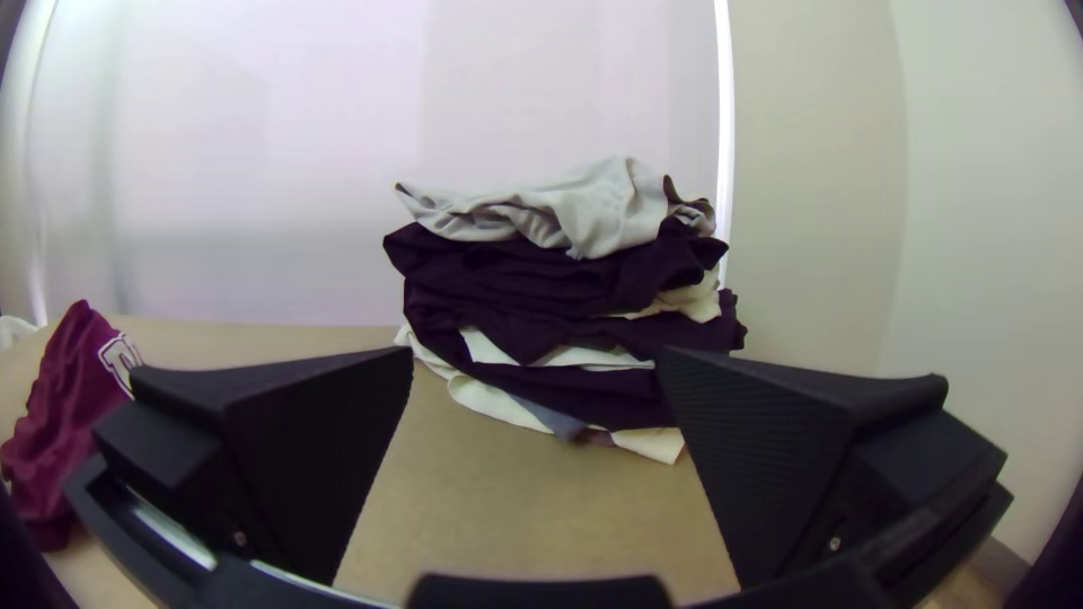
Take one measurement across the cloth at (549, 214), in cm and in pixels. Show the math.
Actual size: about 23.0 cm
Edge pixels: (428, 229), (679, 198)
Size in the image = sqrt((679 - 428)^2 + (229 - 198)^2) = 253 px
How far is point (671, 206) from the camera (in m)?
0.303
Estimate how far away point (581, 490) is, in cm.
24.1
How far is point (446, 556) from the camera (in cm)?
17.5
